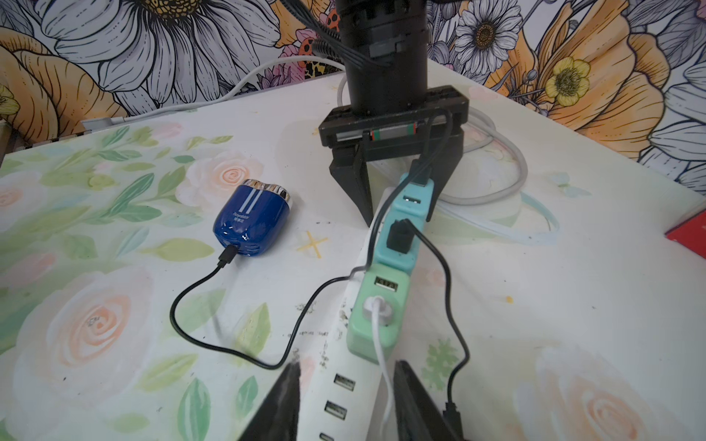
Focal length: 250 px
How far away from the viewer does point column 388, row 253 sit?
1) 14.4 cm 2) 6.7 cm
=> 1) 14.4 cm
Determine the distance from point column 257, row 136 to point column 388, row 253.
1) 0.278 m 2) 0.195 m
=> 1) 0.278 m
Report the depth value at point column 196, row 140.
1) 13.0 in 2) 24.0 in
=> 1) 13.0 in
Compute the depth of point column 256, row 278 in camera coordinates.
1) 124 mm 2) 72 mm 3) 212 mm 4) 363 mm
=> 3) 212 mm
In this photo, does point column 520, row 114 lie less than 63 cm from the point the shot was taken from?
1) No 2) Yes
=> 2) Yes
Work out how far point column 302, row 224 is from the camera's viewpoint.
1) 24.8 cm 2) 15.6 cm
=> 1) 24.8 cm
